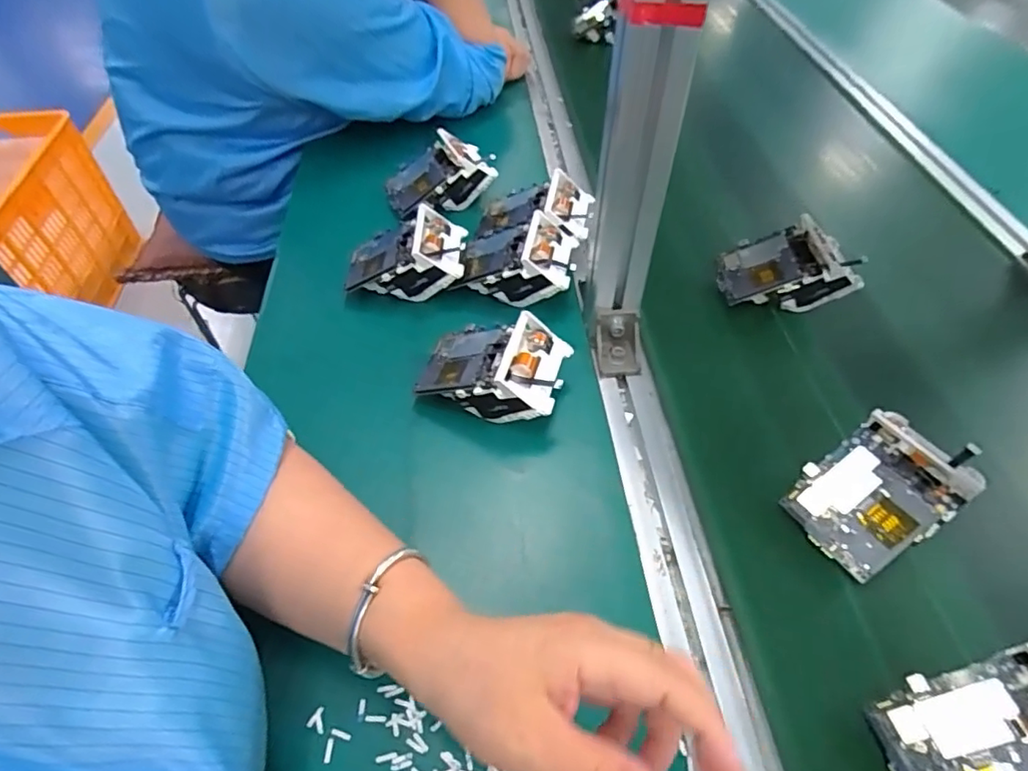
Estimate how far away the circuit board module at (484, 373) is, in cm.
45.1
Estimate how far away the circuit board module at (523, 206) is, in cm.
57.7
